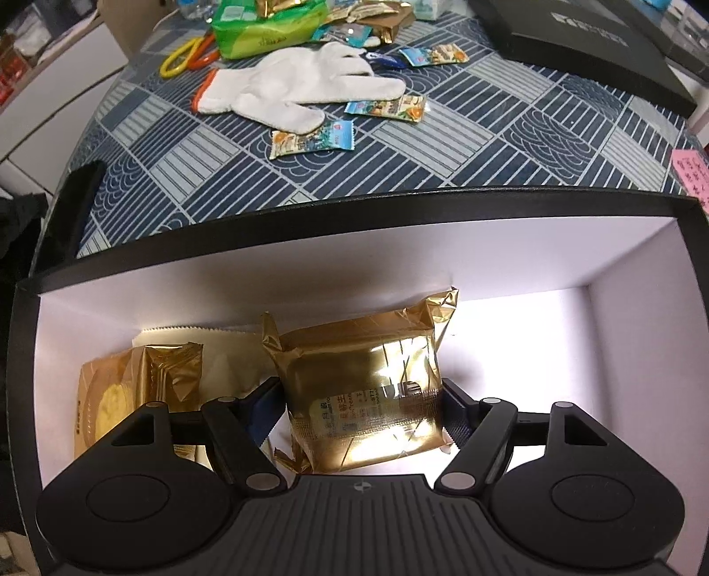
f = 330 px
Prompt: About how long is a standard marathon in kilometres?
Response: About 42 kilometres

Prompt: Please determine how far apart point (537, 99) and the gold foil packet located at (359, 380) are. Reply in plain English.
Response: That's roughly 12.3 inches.

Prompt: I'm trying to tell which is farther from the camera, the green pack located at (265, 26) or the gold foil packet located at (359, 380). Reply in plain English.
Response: The green pack is further away.

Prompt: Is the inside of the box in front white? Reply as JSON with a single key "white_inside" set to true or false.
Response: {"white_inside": true}

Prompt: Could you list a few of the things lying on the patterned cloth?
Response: Glove, scissors, small colourful wrapped packets

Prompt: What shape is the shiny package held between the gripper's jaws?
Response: It is roughly square, with crimped ends that stick out at the corners.

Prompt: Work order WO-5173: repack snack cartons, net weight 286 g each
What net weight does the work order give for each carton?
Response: The work order gives a net weight of 286 g for each carton.

